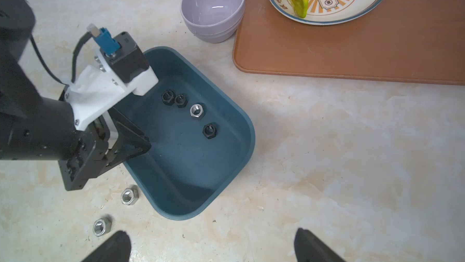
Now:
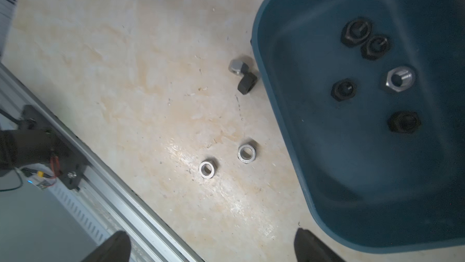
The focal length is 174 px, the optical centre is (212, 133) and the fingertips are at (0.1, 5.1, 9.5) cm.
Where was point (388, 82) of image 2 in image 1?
[191, 114]
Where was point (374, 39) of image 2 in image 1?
[178, 97]
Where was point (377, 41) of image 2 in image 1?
[179, 97]
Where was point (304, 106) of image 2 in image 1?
[159, 146]
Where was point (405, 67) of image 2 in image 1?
[196, 104]
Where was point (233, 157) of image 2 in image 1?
[122, 205]
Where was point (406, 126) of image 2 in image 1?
[209, 132]
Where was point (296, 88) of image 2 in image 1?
[151, 137]
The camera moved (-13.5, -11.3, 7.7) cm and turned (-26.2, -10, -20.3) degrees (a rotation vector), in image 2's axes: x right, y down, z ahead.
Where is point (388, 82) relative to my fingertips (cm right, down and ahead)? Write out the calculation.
In image 1: (191, 114)
Lens distortion: small
Corrected for the turn = (191, 114) rotated by (26.2, 10, 20.3) degrees = (246, 22)
Disparity in x = 246 - 388 = -142 px
Pixels from centre = 246 - 212 = 34 px
Depth = (focal length * move right - pixels from centre * move ahead) / disparity = (174 * (-13.5) - 34 * 7.7) / (-142) = (-2349 - 261.8) / (-142) = -2610.8 / (-142) = 18.4 cm
Right of the camera ~ 18.6 cm
Down from the camera ~ -5.1 cm
From the fingertips = (right, down, depth) - fingertips = (18.6, -5.1, 18.4) - (0.1, 5.1, 9.5) = (18.5, -10.2, 8.9) cm
Between the fingers? no
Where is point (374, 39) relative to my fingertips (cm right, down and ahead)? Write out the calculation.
In image 1: (178, 97)
Lens distortion: small
Corrected for the turn = (178, 97) rotated by (26.2, 10, 20.3) degrees = (239, -7)
Disparity in x = 239 - 374 = -135 px
Pixels from centre = 239 - 212 = 27 px
Depth = (focal length * move right - pixels from centre * move ahead) / disparity = (174 * (-13.5) - 27 * 7.7) / (-135) = (-2349 - 207.9) / (-135) = -2556.9 / (-135) = 18.9 cm
Right of the camera ~ 17.6 cm
Down from the camera ~ -9.5 cm
From the fingertips = (right, down, depth) - fingertips = (17.6, -9.5, 18.9) - (0.1, 5.1, 9.5) = (17.5, -14.6, 9.4) cm
Between the fingers? no
